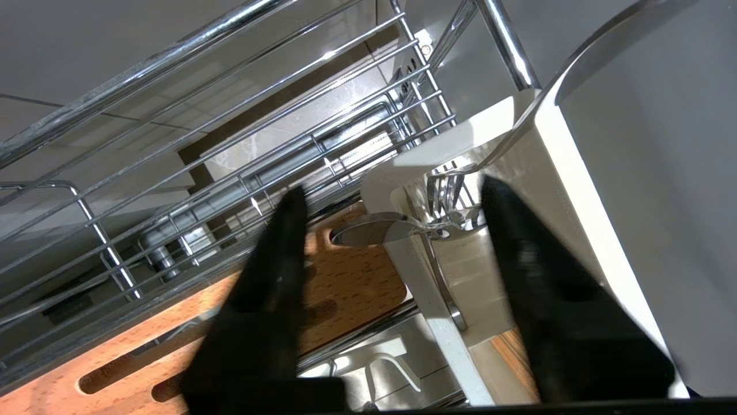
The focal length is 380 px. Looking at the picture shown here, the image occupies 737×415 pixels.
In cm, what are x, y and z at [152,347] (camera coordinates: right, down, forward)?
(-9.2, 5.8, 15.8)

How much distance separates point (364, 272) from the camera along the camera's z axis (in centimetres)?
14.6

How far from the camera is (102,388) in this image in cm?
15.6

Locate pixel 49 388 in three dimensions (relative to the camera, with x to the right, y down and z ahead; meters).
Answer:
(-0.132, 0.073, 0.154)

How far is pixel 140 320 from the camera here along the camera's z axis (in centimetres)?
15.3

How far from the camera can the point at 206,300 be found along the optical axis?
15.0 cm

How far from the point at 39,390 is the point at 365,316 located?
13.9 cm

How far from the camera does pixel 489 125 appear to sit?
13.6 centimetres

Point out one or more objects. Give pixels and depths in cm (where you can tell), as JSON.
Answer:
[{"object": "wooden strip", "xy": [345, 288], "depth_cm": 14.7}, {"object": "silver spoon", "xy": [368, 229]}, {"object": "white utensil cup", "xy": [553, 189]}]

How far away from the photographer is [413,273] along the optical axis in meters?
0.144

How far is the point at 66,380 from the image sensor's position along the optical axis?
0.506 ft

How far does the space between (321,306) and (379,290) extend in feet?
0.078

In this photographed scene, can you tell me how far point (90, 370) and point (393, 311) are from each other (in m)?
0.128

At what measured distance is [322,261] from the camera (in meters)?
0.146
